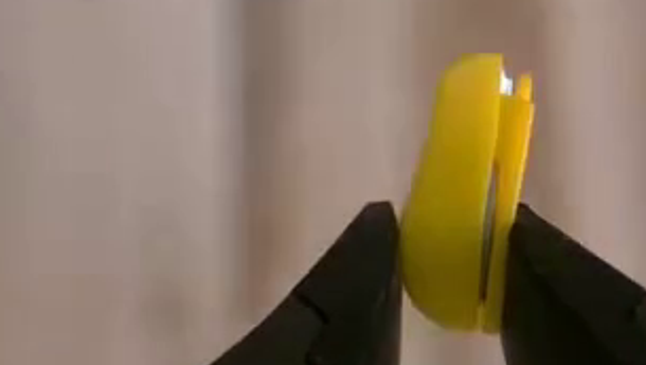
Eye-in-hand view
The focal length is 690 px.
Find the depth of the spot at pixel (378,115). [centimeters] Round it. 17 cm from the camera.
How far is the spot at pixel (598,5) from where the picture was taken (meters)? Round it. The depth is 0.18 m.
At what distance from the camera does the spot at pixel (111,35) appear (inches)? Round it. 7 in.
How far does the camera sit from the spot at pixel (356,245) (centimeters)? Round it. Looks like 9 cm.
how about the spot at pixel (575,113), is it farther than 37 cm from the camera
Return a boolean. false
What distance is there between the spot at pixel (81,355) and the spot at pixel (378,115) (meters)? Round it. That's roughly 0.09 m.
